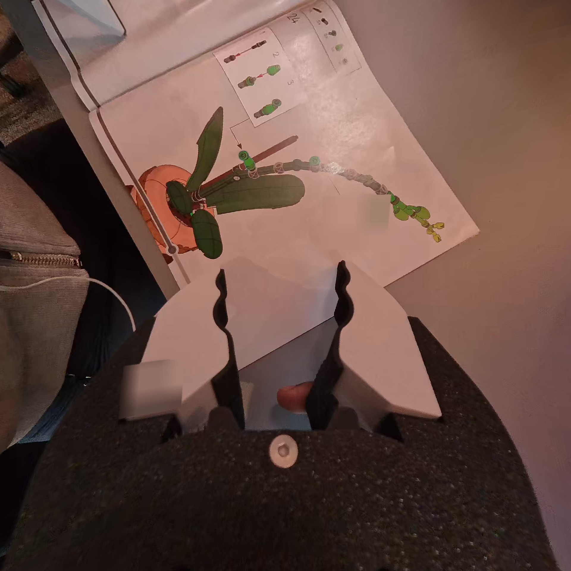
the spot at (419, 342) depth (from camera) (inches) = 3
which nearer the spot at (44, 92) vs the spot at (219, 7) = spot at (219, 7)
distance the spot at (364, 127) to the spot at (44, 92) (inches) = 58
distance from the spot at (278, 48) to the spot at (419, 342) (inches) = 8
